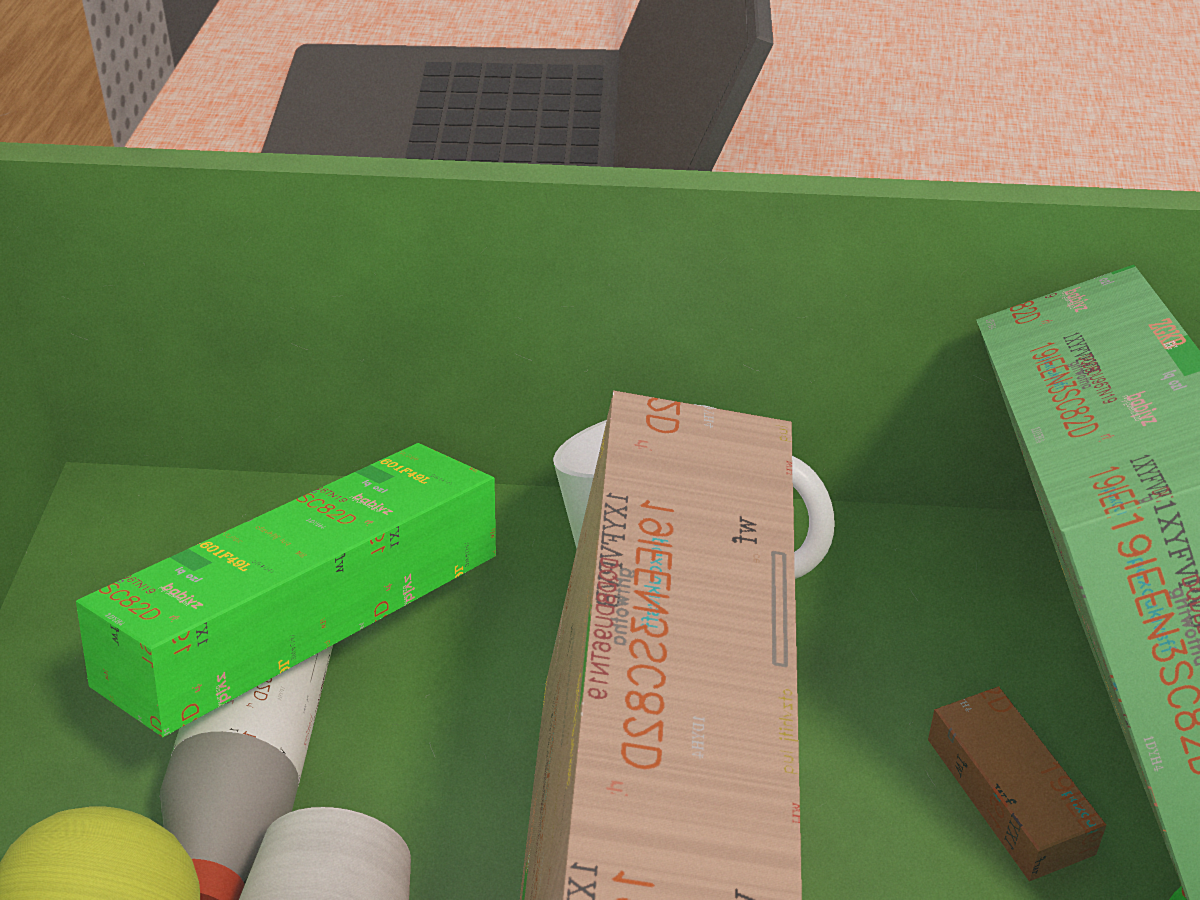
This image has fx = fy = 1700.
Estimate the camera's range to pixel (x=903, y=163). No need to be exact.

about 100 centimeters

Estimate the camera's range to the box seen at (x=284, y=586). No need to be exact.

about 61 centimeters

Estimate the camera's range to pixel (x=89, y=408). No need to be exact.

about 78 centimeters

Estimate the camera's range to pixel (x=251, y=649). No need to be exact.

about 61 centimeters

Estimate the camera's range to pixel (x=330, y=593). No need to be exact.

about 63 centimeters

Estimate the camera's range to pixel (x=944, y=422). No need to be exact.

about 75 centimeters

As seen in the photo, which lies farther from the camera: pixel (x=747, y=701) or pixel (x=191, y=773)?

pixel (x=191, y=773)

